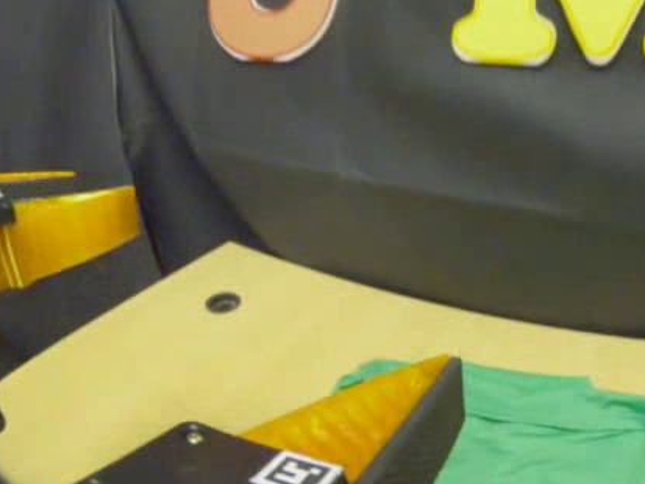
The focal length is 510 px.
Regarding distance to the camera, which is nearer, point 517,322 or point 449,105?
point 449,105

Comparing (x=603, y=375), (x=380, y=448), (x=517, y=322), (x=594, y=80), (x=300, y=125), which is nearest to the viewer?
(x=380, y=448)

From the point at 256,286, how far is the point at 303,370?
0.21 metres

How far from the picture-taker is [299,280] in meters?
0.76

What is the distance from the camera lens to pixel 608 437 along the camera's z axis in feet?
1.26

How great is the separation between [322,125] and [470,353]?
0.36 m

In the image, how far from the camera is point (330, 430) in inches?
4.71

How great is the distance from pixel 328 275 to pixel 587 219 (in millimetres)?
414

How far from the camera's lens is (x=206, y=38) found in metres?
0.72

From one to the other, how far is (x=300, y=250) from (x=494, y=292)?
0.31 meters

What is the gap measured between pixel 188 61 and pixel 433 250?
52.0 centimetres

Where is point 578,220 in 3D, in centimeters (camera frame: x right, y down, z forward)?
(25.9, -2.1, 46.0)

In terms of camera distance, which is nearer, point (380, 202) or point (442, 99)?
point (442, 99)

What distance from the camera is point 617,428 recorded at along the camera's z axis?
0.39 m

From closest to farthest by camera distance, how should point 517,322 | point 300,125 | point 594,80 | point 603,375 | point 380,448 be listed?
point 380,448, point 594,80, point 603,375, point 517,322, point 300,125

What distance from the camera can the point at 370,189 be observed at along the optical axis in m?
0.62

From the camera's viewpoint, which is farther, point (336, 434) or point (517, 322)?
point (517, 322)

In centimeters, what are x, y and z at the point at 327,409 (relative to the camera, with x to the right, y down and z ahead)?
(-0.4, 5.1, 13.2)

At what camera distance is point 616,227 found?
436mm

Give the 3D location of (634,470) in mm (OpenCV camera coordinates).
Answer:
(230, 245, 339)

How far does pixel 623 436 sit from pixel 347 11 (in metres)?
0.59

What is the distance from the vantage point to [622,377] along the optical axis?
44.8 cm

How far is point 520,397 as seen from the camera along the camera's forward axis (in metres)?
0.46
